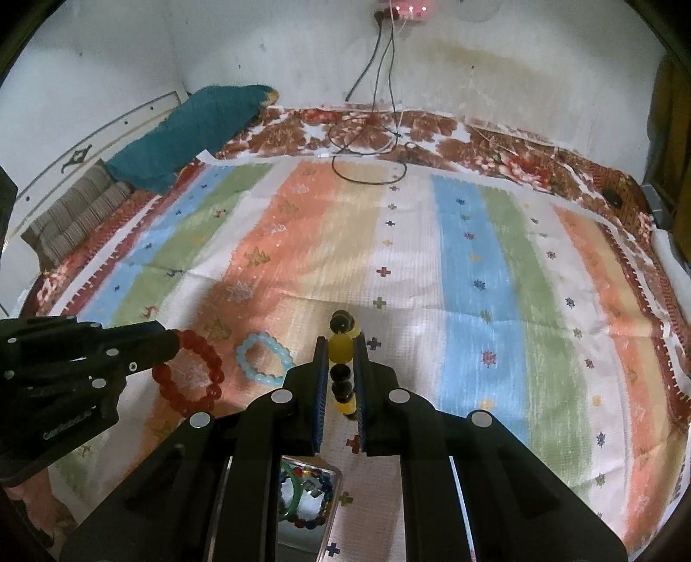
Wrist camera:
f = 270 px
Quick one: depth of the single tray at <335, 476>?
198 mm
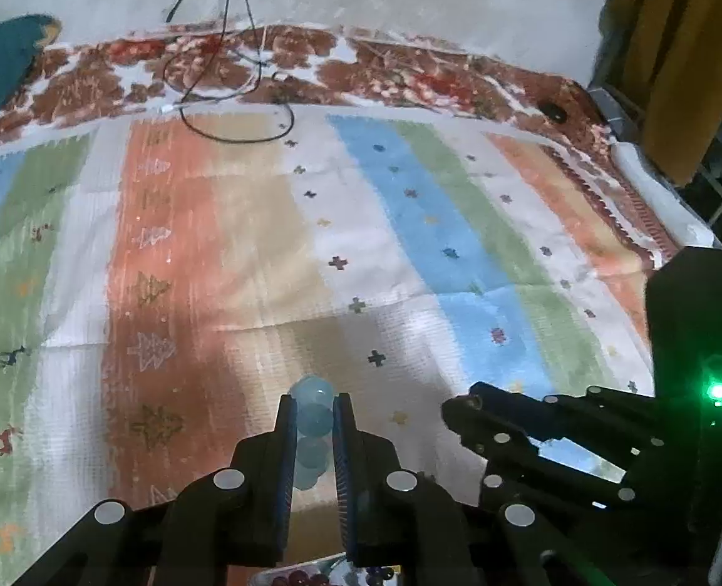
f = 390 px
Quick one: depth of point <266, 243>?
387 mm
